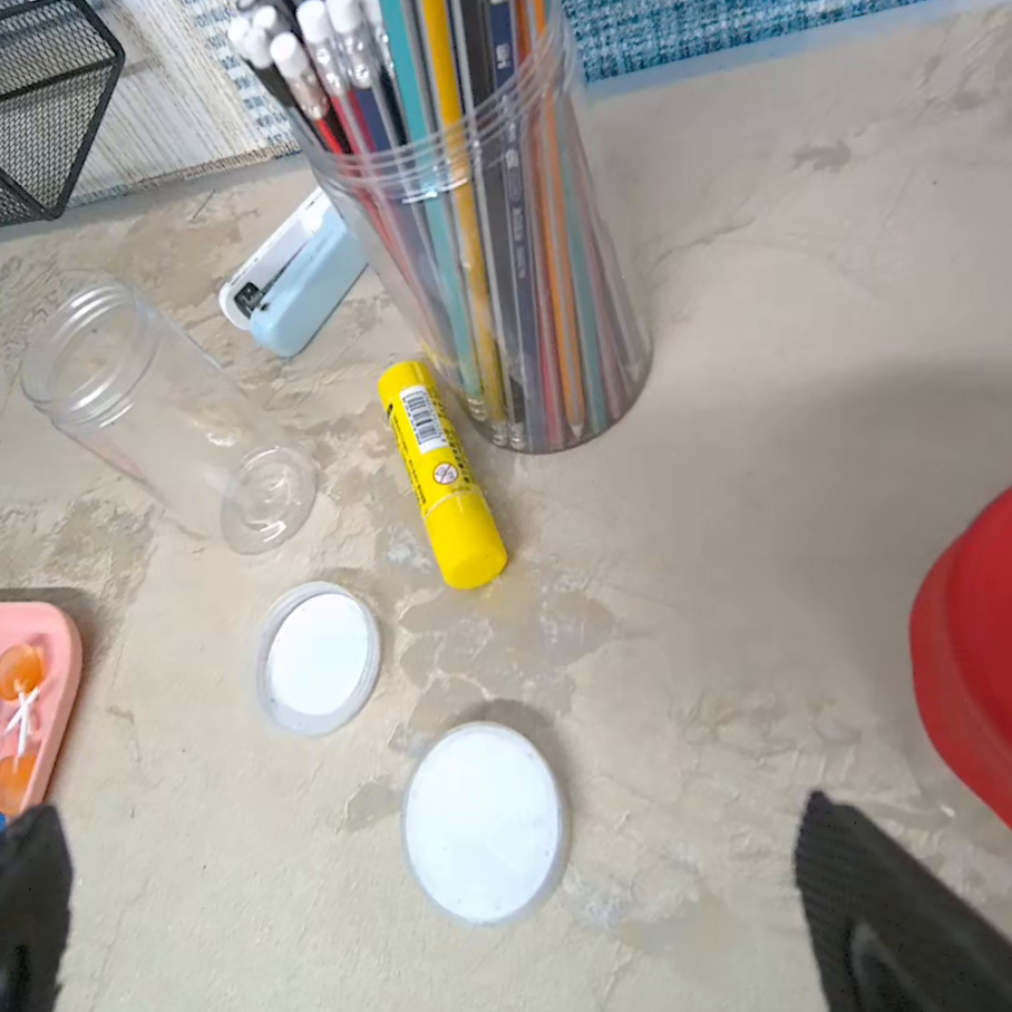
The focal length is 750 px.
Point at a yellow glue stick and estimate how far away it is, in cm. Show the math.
Pixel: (455, 511)
Edge pixels: (395, 365), (482, 584)
Apparent span = √((482 - 395)² + (584 - 365)²) = 236 px
Real span ≈ 9.9 cm
Distance from the camera = focal length · real span / apparent span = 750 · 9.9 / 236 = 31.5 cm
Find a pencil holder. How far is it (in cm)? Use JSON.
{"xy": [469, 208], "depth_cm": 21.4}
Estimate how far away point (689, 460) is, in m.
0.284
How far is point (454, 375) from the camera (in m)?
0.288
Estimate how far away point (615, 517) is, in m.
0.285
